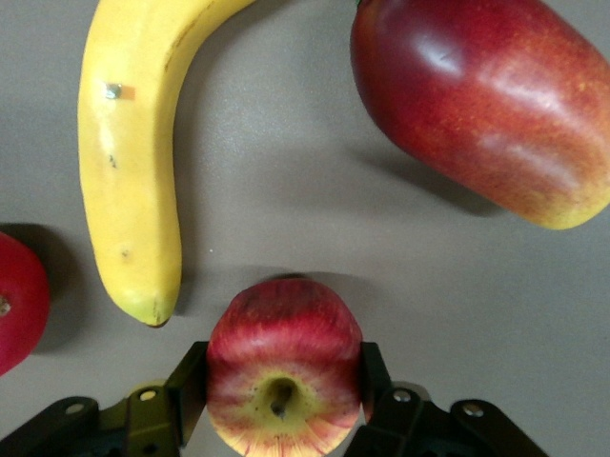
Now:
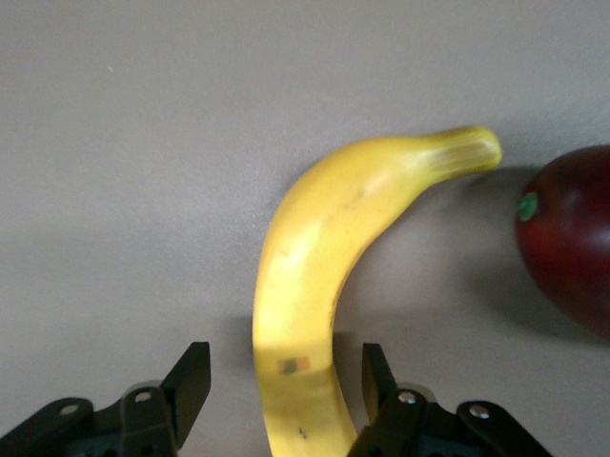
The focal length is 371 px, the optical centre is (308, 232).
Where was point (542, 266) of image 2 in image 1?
[359, 52]
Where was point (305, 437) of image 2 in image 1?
[114, 166]
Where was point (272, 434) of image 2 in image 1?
[83, 159]
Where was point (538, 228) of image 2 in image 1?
[363, 14]
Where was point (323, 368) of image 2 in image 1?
[148, 108]
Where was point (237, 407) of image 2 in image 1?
[67, 168]
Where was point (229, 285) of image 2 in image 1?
[83, 34]
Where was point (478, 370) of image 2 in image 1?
[298, 176]
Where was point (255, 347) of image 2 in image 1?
[84, 67]
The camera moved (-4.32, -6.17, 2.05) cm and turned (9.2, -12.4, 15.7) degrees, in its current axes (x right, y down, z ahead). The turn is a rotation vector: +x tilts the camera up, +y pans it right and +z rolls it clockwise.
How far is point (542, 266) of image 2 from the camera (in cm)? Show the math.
Same point in image 1: (359, 52)
Lens distortion: small
Corrected for the turn = (359, 52) rotated by (-9.2, 12.4, -15.7) degrees = (395, 98)
Disparity in y = 98 - 266 = -168 px
Pixels from centre = 98 - 232 = -134 px
Depth = (focal length × move down - pixels from centre × move ahead) / disparity = (371 × (-6.17) - (-134) × 2.05) / (-168) = (-2289.07 - (-274.7)) / (-168) = -2014.37 / (-168) = 12.0 cm
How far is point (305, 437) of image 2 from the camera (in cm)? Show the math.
Same point in image 1: (114, 166)
Lens distortion: small
Corrected for the turn = (114, 166) rotated by (-9.2, 12.4, -15.7) degrees = (205, 268)
Disparity in y = 268 - 437 = -169 px
Pixels from centre = 268 - 232 = 36 px
Depth = (focal length × move down - pixels from centre × move ahead) / disparity = (371 × (-6.17) - 36 × 2.05) / (-169) = (-2289.07 - 73.8) / (-169) = -2362.87 / (-169) = 14.0 cm
